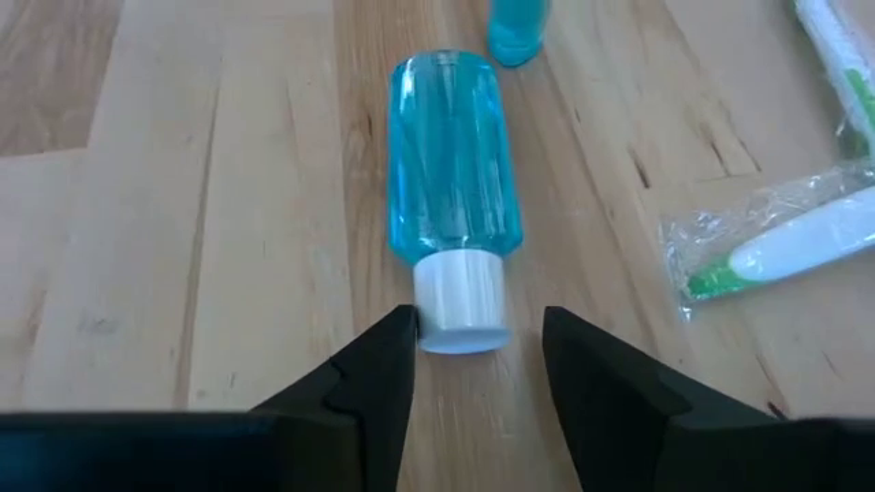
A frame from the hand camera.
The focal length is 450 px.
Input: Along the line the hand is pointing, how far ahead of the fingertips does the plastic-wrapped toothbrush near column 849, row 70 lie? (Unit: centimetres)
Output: 6.0
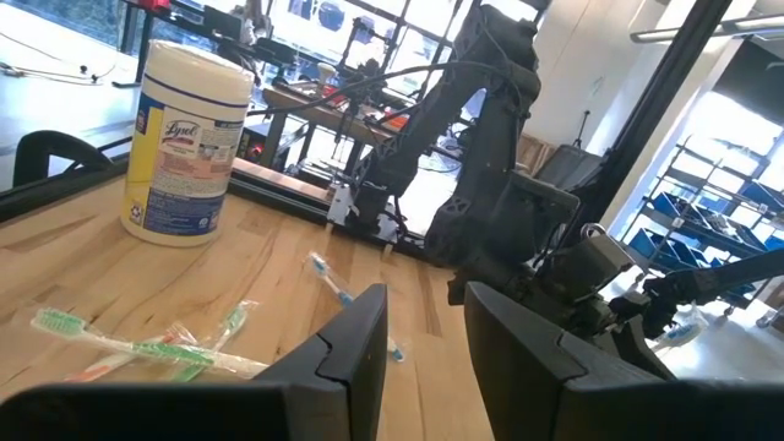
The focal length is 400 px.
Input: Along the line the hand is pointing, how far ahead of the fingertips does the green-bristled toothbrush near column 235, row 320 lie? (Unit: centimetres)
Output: 23.7
